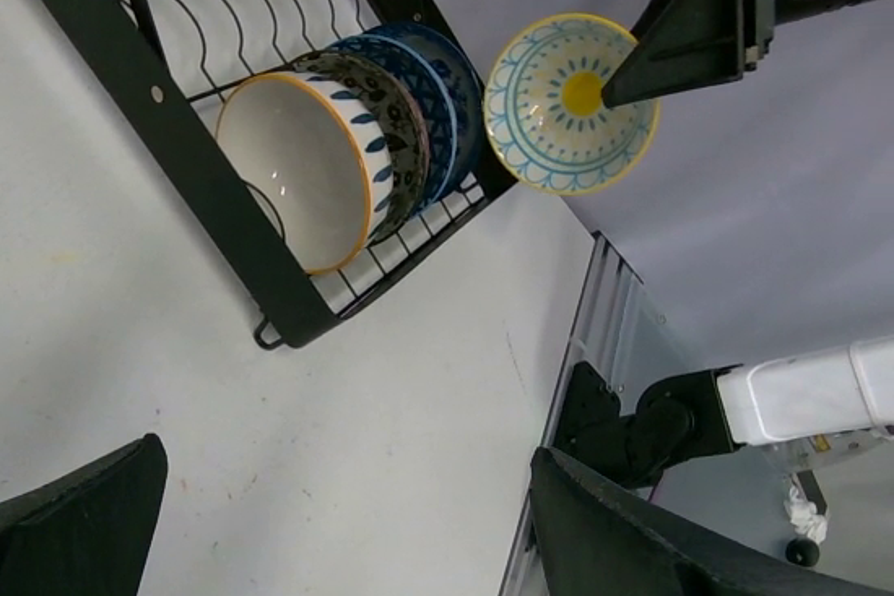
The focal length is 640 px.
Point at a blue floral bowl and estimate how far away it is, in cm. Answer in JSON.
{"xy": [566, 143], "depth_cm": 47.3}
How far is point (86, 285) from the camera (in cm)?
33.9
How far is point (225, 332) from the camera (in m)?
0.39
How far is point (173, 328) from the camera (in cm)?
36.4
